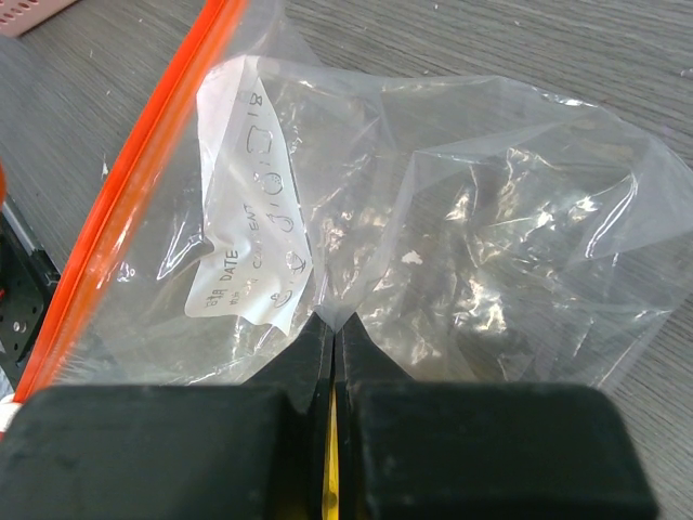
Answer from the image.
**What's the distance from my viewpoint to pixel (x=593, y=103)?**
approx. 17.8 cm

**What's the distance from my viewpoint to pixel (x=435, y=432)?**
approx. 3.2 cm

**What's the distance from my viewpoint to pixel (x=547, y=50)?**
approx. 19.0 cm

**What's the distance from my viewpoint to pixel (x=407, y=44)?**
approx. 22.5 cm

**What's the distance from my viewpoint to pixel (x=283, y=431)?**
approx. 4.1 cm

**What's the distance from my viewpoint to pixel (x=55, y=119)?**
approx. 40.2 cm

